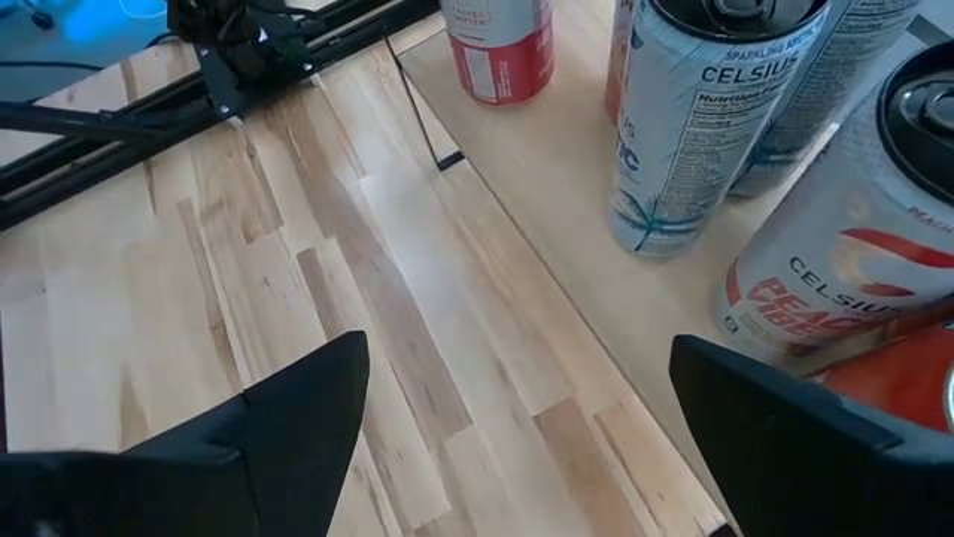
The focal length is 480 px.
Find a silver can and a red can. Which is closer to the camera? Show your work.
Silver can: pixel (866, 23), depth ~ 17.1 cm
Red can: pixel (498, 29), depth ~ 26.9 cm
Compare the depths: 17.1 < 26.9
Closer to the camera: silver can
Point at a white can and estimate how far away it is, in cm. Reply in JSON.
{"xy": [717, 49], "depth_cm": 14.0}
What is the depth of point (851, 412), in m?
0.070
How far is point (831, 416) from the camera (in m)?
0.068
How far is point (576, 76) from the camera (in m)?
0.335
